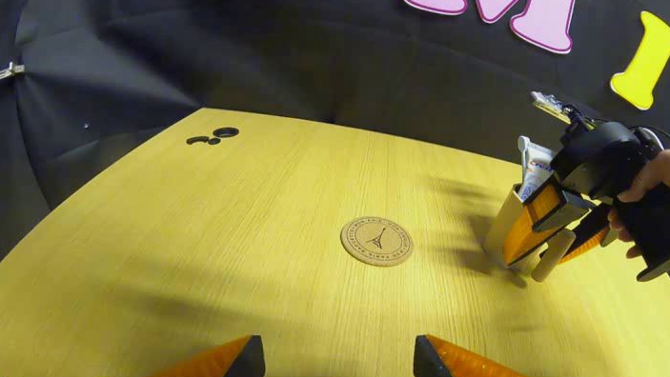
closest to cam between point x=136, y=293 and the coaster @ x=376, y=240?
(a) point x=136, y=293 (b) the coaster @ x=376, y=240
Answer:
a
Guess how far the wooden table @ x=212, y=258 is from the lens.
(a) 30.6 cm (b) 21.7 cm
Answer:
a
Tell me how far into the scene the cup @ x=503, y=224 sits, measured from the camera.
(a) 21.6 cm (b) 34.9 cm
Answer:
b
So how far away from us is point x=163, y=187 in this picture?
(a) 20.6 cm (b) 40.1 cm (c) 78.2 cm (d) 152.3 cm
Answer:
b
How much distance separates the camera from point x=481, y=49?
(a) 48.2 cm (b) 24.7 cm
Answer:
a
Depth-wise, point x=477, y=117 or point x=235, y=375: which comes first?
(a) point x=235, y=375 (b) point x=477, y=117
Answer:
a
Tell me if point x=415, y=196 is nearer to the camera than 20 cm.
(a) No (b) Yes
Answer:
a
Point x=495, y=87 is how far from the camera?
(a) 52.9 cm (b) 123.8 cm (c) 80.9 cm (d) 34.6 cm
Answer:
a
